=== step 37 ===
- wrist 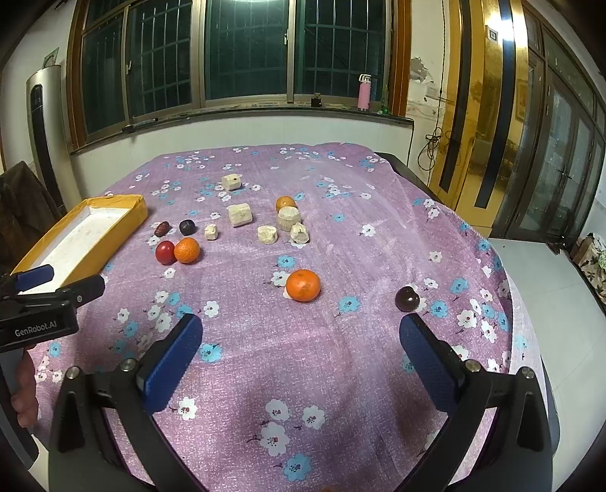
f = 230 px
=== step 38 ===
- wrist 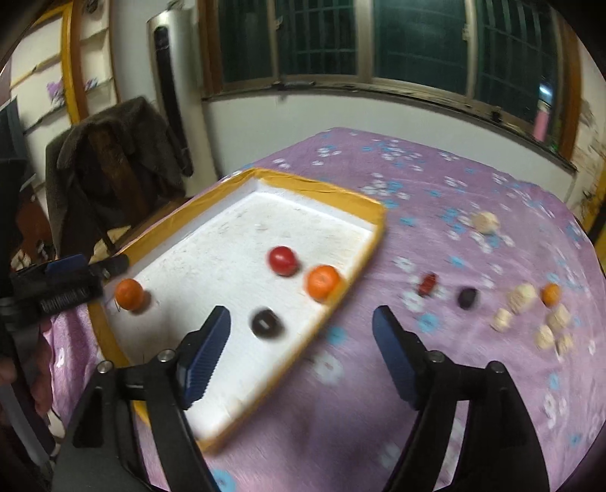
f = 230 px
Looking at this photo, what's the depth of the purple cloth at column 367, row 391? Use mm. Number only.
147
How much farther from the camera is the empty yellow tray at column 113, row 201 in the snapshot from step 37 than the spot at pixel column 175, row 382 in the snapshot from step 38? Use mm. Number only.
303
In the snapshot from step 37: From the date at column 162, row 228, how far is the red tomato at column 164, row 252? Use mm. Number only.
81
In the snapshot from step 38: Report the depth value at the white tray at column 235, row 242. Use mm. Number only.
276
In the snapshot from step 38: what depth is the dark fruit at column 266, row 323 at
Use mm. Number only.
176
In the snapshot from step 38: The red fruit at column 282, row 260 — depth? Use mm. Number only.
222
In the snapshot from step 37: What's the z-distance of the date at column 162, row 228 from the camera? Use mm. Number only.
319
